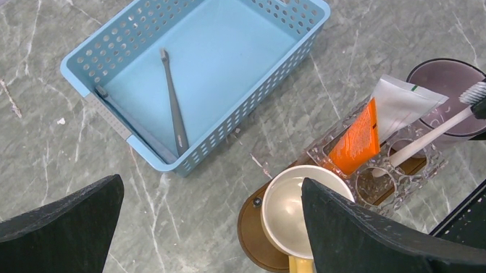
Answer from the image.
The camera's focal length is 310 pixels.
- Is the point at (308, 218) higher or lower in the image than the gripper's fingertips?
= lower
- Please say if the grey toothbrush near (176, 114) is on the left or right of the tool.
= left
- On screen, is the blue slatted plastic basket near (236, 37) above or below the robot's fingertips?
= above
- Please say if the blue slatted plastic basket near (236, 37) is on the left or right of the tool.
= right
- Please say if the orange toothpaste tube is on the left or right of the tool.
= right
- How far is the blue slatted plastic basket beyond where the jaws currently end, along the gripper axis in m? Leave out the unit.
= 0.357
